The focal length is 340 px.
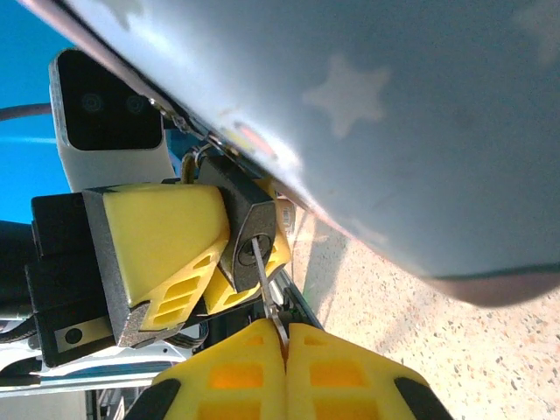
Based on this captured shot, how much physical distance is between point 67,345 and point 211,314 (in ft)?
0.19

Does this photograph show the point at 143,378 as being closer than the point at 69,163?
No

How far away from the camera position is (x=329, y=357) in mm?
72

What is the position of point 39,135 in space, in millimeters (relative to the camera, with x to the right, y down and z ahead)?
(-487, -158, 684)

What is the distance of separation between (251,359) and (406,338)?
0.20m

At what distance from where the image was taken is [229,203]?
0.10m

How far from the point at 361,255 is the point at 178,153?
0.55 meters

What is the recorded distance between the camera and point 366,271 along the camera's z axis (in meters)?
0.31

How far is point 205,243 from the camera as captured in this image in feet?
0.30

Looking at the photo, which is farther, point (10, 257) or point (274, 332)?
point (10, 257)

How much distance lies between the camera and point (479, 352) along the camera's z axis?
17.7cm

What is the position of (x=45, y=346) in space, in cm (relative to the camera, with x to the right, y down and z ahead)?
(-9.2, 5.2, 13.2)

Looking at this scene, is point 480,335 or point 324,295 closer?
point 480,335

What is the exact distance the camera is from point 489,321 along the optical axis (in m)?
0.17

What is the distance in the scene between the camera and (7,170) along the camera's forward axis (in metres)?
0.68

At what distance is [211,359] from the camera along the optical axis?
71 millimetres

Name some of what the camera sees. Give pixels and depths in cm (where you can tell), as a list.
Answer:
- key (265, 290)
- padlock (252, 223): 9.2 cm

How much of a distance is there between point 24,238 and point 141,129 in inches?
3.97
